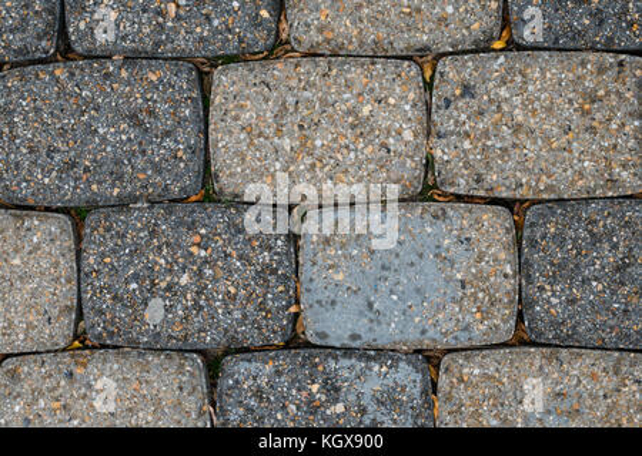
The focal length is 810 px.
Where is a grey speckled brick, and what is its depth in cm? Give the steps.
Pixel: (414, 281)
Edges: (303, 295), (517, 267)
Size in pixels = √((517 - 303)² + (295 - 267)²) = 216 px
Actual size ≈ 21.0 cm
Distance from the camera = focal length · actual size / size in pixels = 810 · 21.0 / 216 = 78.8 cm
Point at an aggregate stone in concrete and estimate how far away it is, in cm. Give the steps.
Pixel: (318, 123)
Edges: (210, 126), (427, 120)
Size in pixels = √((427 - 210)² + (126 - 120)²) = 217 px
Actual size ≈ 21.0 cm
Distance from the camera = focal length · actual size / size in pixels = 810 · 21.0 / 217 = 78.4 cm
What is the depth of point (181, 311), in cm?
79.5
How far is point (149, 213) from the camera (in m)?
0.794
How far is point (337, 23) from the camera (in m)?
0.784
